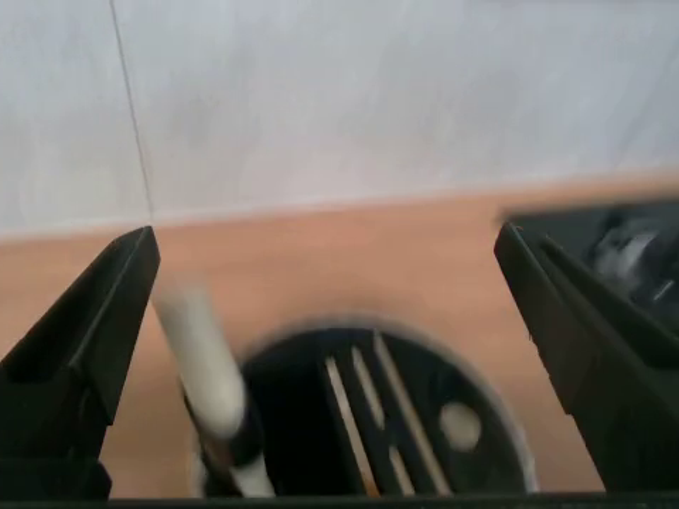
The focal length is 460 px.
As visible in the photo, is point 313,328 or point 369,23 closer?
point 313,328

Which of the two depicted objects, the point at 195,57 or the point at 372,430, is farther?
the point at 195,57

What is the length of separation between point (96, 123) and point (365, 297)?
384 mm

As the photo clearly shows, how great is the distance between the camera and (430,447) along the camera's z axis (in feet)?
0.680

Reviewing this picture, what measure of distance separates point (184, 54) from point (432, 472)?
500mm

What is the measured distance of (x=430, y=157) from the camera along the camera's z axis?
0.726m

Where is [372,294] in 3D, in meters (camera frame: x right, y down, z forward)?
(0.037, 0.049, 0.561)

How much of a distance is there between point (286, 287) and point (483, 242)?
302 mm

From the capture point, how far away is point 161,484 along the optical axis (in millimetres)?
349

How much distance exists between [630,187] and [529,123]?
29.4cm

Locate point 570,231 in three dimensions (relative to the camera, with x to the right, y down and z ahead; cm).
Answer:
(33.2, -3.4, 69.9)

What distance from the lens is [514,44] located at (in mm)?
652

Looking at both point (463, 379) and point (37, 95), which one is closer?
point (463, 379)

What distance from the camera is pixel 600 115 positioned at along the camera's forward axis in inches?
31.33

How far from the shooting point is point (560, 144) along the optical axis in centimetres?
80.8

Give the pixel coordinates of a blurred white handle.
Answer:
[201,368]

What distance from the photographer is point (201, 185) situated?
2.036 ft

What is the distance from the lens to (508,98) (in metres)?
0.706
